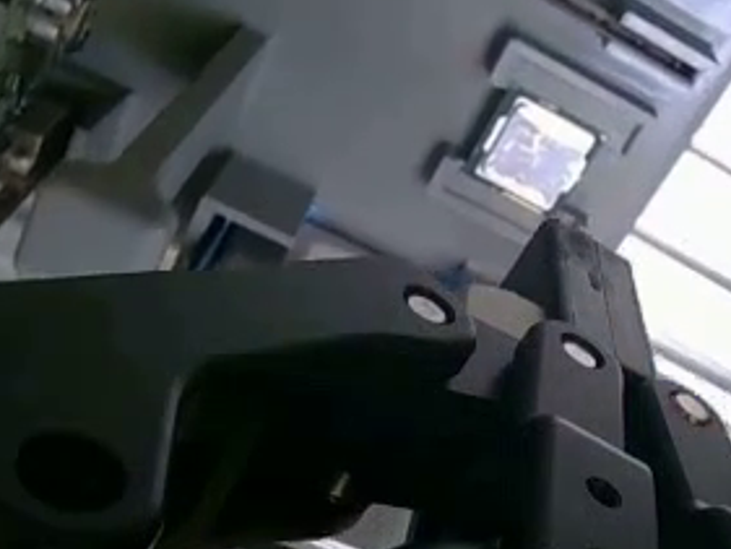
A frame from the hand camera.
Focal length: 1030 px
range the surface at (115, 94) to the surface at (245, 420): 295 mm
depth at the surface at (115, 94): 373 mm
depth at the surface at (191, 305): 96 mm
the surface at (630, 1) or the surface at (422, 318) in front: The surface at (422, 318)
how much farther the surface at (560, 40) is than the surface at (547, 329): 219 mm
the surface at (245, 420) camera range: 97 mm
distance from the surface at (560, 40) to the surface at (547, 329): 239 mm
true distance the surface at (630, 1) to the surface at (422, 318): 249 mm
